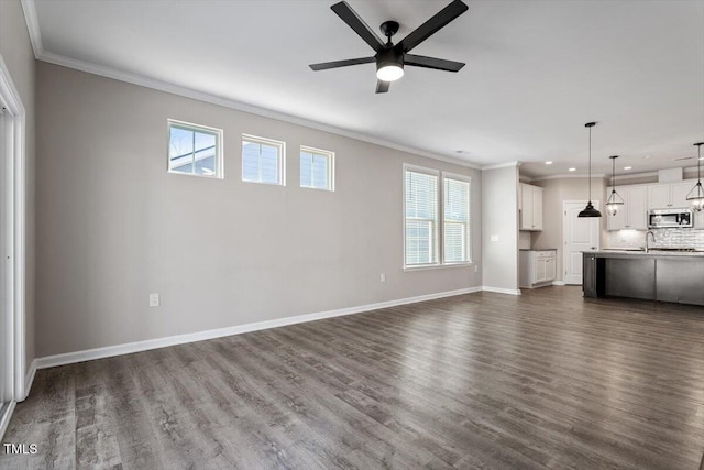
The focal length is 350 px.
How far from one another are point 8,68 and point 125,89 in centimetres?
156

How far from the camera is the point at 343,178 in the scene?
5.29 meters

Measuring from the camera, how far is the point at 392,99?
4109 millimetres

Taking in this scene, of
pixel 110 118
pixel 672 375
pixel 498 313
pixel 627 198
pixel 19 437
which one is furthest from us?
pixel 627 198

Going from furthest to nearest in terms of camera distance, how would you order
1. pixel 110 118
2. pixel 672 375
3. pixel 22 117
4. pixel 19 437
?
pixel 110 118 > pixel 672 375 > pixel 22 117 > pixel 19 437

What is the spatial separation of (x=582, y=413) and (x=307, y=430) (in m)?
1.78

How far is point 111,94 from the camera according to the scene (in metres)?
3.44

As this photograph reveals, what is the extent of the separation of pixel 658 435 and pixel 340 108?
4.12 meters

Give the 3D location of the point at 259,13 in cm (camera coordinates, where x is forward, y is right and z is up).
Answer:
(253, -67, 160)

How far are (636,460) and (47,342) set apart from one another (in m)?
4.35

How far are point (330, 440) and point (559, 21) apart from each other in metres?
3.25

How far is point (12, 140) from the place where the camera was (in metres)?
2.35

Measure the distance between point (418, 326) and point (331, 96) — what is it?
3.05 metres

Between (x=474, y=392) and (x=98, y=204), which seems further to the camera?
(x=98, y=204)

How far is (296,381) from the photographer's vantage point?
2.79m

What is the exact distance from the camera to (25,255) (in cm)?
253

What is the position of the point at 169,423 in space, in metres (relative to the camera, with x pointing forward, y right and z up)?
(2.16, -1.13, -1.17)

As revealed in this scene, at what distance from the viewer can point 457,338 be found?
3.99 metres

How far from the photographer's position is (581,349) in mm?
3590

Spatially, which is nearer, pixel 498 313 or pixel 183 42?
pixel 183 42

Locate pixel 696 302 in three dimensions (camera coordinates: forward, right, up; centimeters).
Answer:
(586, 579, -113)

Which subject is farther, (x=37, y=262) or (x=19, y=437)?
(x=37, y=262)

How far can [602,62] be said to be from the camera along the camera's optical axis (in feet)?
10.4
